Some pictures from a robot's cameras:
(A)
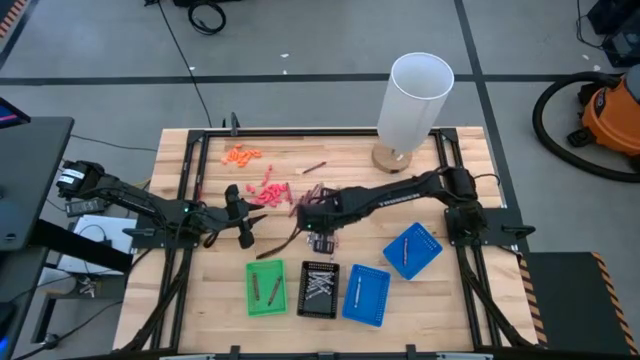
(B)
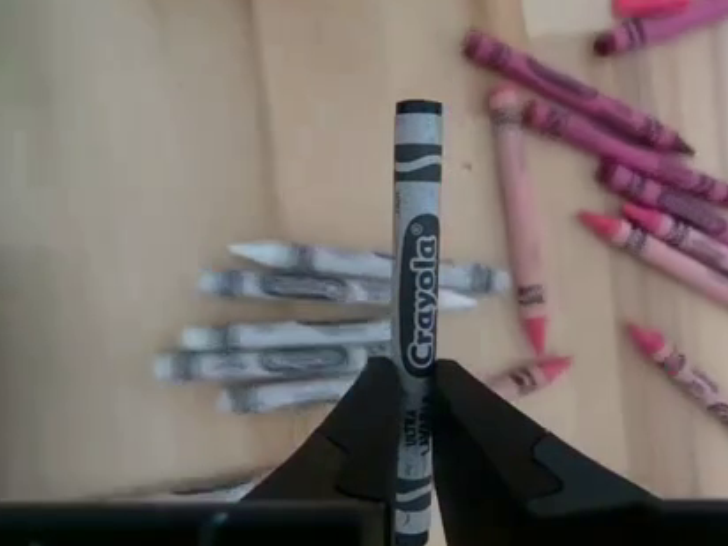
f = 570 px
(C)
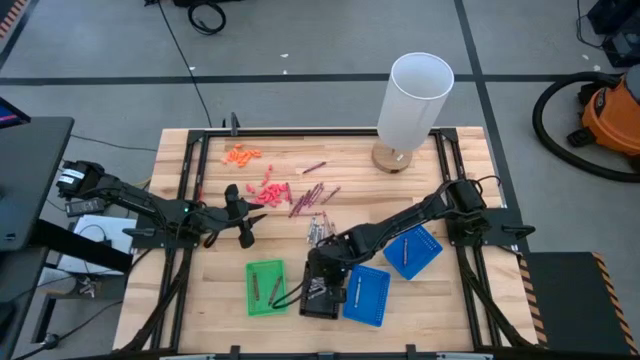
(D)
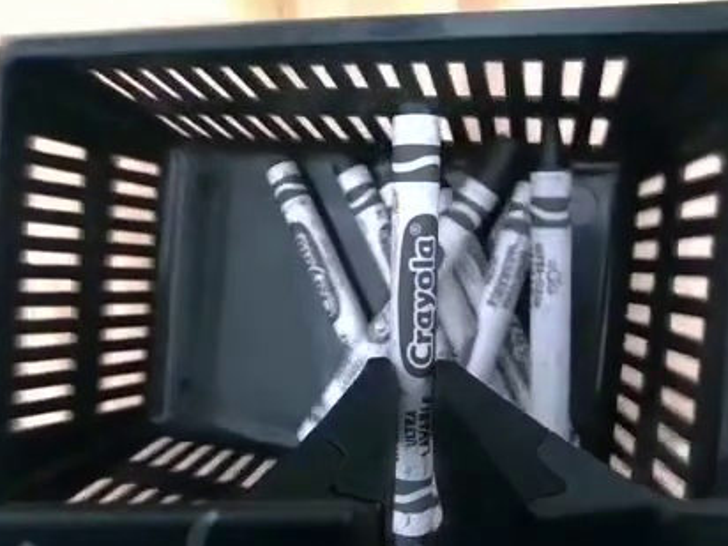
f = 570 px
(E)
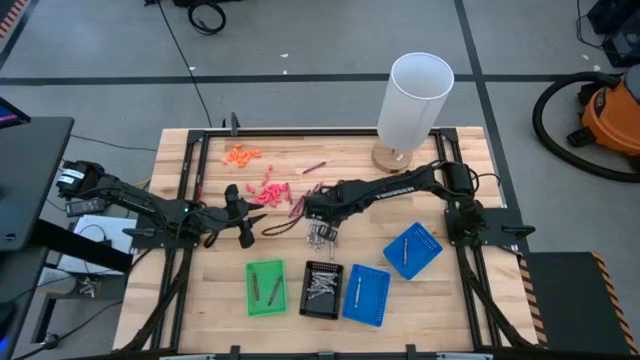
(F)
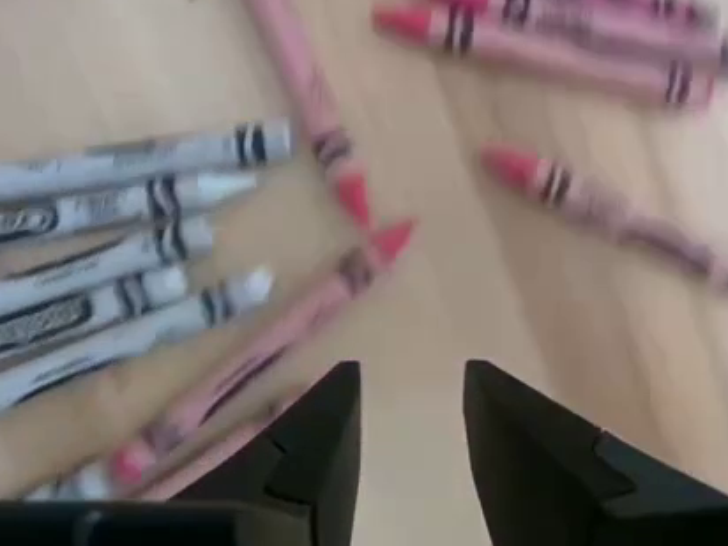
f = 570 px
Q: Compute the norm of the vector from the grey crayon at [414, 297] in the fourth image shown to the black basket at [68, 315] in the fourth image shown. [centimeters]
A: 9.6
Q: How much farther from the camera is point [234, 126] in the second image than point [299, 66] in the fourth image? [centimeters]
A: 7.1
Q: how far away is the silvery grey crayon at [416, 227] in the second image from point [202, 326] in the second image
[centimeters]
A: 11.0
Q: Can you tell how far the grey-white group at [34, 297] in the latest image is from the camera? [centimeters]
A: 12.7
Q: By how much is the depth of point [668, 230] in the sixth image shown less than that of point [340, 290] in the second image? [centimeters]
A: 2.8
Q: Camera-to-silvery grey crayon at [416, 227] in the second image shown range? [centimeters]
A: 9.8
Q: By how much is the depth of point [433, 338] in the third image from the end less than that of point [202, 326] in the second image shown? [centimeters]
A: 8.5
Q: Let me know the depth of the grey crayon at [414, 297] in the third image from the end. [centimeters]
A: 9.9
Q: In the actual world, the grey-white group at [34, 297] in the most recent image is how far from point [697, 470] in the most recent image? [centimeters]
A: 18.2
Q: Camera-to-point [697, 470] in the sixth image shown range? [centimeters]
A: 16.4
